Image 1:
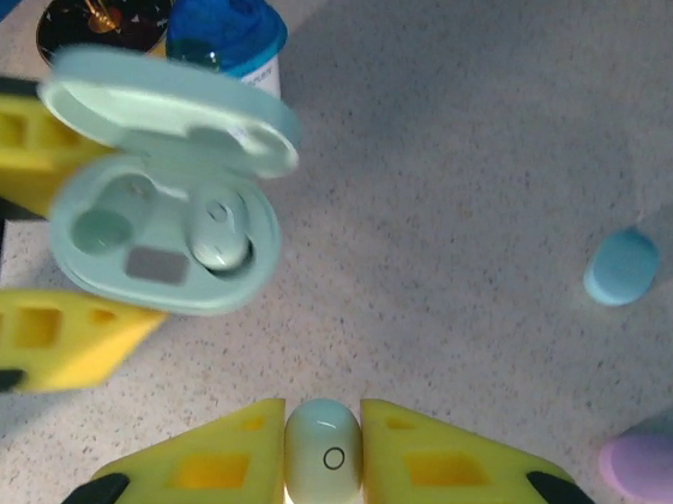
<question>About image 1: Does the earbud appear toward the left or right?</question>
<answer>Left</answer>
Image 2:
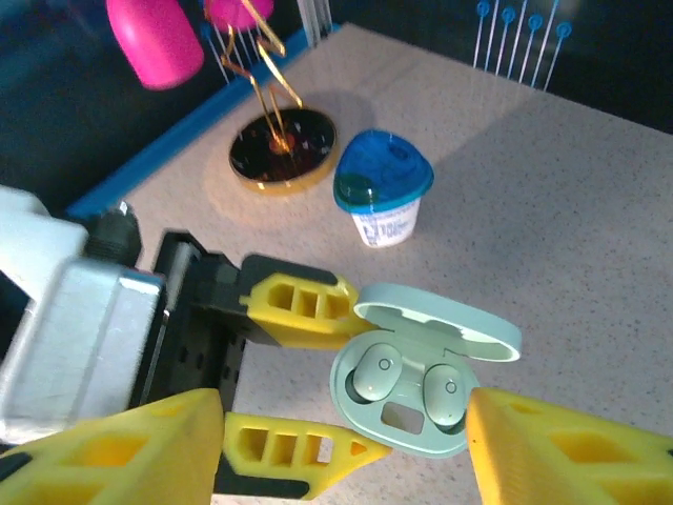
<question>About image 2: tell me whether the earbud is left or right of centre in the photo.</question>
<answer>Right</answer>
